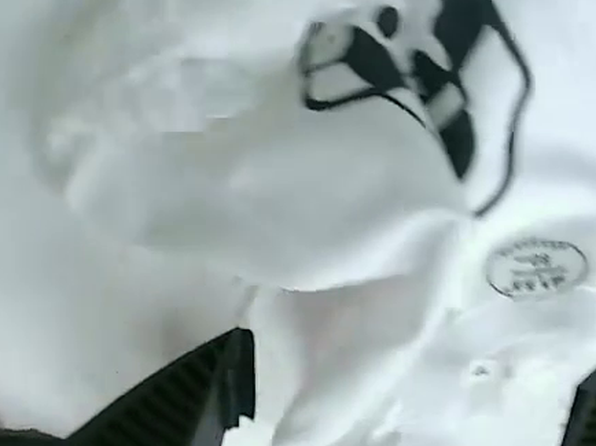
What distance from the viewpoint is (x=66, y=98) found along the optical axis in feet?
0.719

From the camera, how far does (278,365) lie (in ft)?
0.809

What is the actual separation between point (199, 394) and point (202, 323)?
13.3 centimetres

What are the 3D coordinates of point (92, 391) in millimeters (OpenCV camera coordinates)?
(-83, 68, 246)

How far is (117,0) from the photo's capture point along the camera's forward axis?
21.4cm

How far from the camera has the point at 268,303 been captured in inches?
9.44

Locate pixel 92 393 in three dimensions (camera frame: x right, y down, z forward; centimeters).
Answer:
(-8.3, 6.9, 24.6)

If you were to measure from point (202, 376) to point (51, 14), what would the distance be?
153 millimetres

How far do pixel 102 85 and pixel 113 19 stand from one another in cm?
2.2

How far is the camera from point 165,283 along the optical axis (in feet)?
0.778

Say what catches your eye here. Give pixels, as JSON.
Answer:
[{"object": "bunched white shirt", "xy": [286, 181]}]

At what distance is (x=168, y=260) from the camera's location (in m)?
0.235

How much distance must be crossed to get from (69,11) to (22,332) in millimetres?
121

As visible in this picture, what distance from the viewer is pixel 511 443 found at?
10.35 inches

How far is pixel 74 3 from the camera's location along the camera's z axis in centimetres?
21.3

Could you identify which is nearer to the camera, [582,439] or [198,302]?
[582,439]
